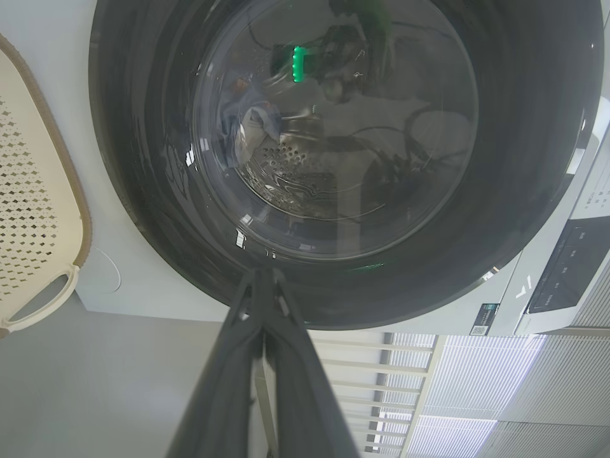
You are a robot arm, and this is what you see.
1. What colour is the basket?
Cream with a tan rim
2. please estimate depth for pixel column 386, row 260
Approximately 370 mm.
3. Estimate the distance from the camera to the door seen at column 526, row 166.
Approximately 286 mm.
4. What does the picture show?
A gripper in front of the round, dark, glossy door of a white front-loading washing machine, with a perforated basket at the left.
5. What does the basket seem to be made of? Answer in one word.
Plastic
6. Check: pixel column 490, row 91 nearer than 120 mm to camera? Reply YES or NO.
NO.
